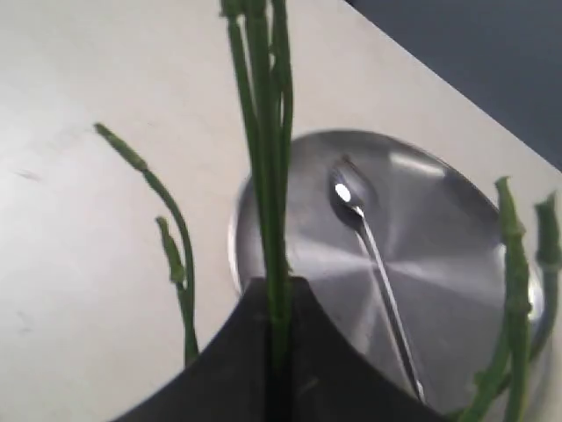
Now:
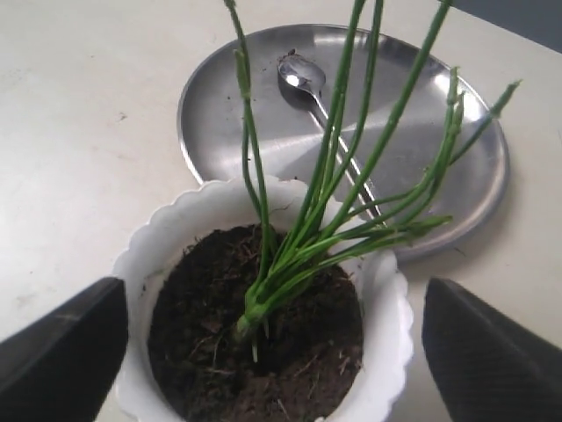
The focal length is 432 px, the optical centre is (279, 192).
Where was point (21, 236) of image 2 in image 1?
[56, 331]
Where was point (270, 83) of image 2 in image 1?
[321, 190]
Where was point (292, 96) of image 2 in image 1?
[342, 210]
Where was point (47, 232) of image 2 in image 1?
[82, 331]
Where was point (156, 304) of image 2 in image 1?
out of view
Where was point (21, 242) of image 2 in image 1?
[55, 339]
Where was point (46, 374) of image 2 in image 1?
on the gripper
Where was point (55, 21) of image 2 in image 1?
[120, 73]
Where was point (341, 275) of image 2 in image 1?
out of view
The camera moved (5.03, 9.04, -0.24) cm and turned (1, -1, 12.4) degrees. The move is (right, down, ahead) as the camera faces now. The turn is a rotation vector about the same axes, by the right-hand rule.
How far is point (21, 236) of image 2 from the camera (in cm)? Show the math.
In image 1: (56, 331)
Lens distortion: small
With the camera's turn undone = (56, 331) rotated by (-1, 1, -12.4) degrees = (100, 382)
Parallax in y = 382 − 236 = 146 px
Pixels from centre = 382 − 192 = 190 px
Depth = (focal length × move down − pixels from centre × move ahead) / parallax = (432 × 9.04 − 190 × (-0.24)) / 146 = (3905.28 − (-45.6)) / 146 = 3950.88 / 146 = 27.1 cm
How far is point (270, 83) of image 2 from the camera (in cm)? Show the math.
In image 1: (321, 190)
Lens distortion: small
With the camera's turn undone = (321, 190) rotated by (-1, 1, -12.4) degrees = (328, 188)
Parallax in y = 188 − 83 = 105 px
Pixels from centre = 188 − 192 = -4 px
Depth = (focal length × move down − pixels from centre × move ahead) / parallax = (432 × 9.04 − (-4) × (-0.24)) / 105 = (3905.28 − 0.96) / 105 = 3904.32 / 105 = 37.2 cm
